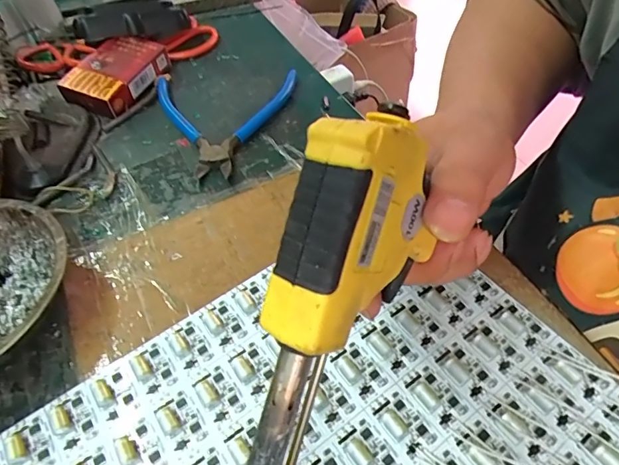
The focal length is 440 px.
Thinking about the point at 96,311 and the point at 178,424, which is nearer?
the point at 178,424

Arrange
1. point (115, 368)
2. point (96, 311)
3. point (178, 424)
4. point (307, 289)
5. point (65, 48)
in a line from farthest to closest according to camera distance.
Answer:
point (65, 48), point (96, 311), point (115, 368), point (178, 424), point (307, 289)

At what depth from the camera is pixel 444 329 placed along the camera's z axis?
0.251m

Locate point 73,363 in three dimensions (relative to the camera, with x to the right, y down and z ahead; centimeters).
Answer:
(-13.7, 7.6, 25.4)

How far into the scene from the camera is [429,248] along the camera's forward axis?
208 mm

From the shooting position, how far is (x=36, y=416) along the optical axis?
232 millimetres

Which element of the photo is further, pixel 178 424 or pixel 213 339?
pixel 213 339

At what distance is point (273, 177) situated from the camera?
1.124 feet

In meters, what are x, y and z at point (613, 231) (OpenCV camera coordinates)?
(0.168, -0.001, 0.242)

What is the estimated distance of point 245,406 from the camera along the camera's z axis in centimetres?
23.1

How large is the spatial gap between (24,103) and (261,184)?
244 millimetres

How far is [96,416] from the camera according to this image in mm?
231

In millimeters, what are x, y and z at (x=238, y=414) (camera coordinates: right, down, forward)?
(-37, 95, 228)

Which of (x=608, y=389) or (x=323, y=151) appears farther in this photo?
(x=608, y=389)

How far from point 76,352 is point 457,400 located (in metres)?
0.216

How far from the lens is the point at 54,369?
25.4cm

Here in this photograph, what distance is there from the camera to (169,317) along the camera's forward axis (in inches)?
10.54

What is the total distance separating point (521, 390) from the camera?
22.8 centimetres

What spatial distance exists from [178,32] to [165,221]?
0.248 m

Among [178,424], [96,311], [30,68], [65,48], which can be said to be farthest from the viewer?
[65,48]

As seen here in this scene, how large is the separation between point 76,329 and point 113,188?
121 millimetres

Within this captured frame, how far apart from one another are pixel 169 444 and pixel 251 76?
1.099ft

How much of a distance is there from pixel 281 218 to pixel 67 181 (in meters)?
0.175
